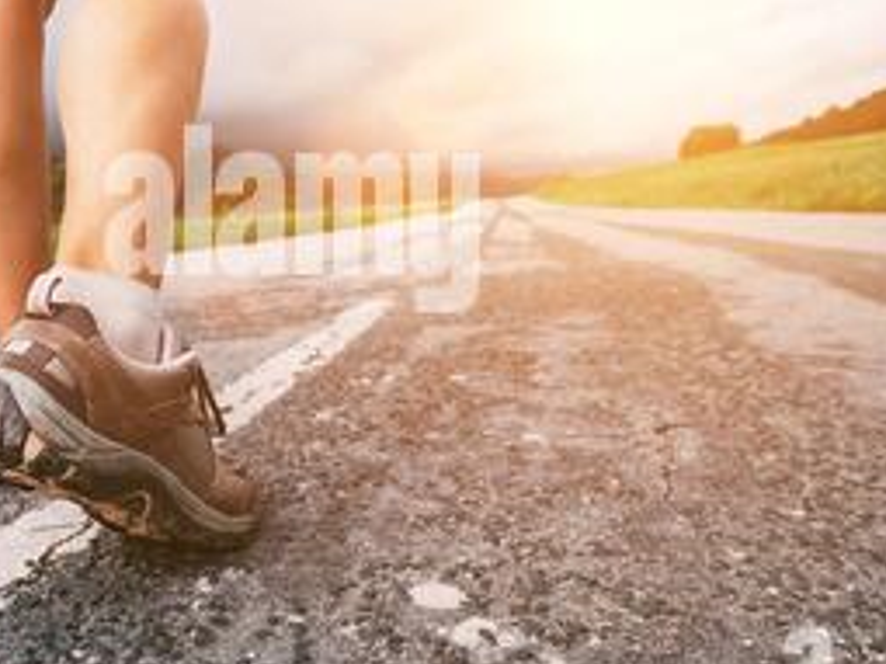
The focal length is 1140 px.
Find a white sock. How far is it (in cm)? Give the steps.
Pixel: (112, 311)
Edges: (46, 272), (175, 345)
Apparent span = √((175 - 46)² + (345 - 272)²) = 148 px
Real span ≈ 11.0 cm
Distance = focal length × real span / apparent span = 1140 × 11.0 / 148 = 84.7 cm
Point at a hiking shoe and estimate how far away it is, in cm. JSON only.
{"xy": [105, 429], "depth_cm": 80.3}
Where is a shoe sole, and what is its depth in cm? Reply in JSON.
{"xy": [81, 467], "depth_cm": 79.3}
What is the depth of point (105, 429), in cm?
80.3
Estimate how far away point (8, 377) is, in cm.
78.4
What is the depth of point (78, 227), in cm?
86.6
